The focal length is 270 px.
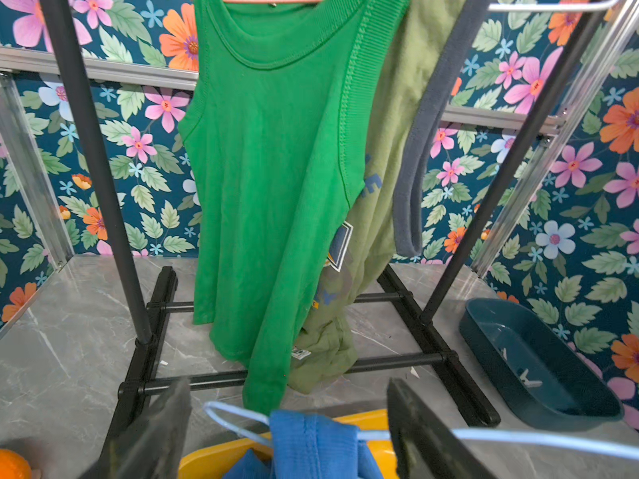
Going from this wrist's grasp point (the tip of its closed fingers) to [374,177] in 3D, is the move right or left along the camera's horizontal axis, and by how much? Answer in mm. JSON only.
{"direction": "right", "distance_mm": 63}

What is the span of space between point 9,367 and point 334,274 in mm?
532

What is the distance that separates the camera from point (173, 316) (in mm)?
513

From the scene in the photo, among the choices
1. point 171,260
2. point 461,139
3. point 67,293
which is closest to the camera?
point 67,293

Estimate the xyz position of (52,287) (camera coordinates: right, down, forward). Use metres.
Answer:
(-0.562, 0.095, 0.507)

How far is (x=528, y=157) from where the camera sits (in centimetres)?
74.7

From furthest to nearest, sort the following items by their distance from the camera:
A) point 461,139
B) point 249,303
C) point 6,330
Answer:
point 461,139 > point 6,330 > point 249,303

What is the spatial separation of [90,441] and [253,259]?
12.66 inches

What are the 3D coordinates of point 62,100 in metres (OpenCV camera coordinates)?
(-0.503, -0.255, 0.473)

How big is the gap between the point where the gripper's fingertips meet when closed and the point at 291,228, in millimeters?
183

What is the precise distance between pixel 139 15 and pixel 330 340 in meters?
0.641

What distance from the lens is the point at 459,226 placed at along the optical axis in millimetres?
819

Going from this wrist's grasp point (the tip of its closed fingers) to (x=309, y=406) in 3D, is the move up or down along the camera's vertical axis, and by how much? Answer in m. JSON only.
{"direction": "down", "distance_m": 0.201}

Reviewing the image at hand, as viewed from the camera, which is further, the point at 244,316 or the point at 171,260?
the point at 171,260

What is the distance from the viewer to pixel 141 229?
62.6cm

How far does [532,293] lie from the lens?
0.764 meters

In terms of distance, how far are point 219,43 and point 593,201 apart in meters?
0.811

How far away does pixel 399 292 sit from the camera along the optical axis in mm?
657

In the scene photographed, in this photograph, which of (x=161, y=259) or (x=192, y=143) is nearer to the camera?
(x=192, y=143)

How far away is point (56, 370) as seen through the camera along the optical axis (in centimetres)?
38.7

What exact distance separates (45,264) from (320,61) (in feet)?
2.459

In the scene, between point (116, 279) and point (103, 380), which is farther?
point (116, 279)

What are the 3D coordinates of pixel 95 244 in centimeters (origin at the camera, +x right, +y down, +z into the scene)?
(-56.3, 1.2, 61.7)

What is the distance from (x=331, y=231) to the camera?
270 millimetres

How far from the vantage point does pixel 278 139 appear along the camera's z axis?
0.892 ft

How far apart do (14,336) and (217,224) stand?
419mm

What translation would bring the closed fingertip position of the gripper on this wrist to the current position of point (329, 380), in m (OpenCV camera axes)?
(0.024, 0.180, 0.377)
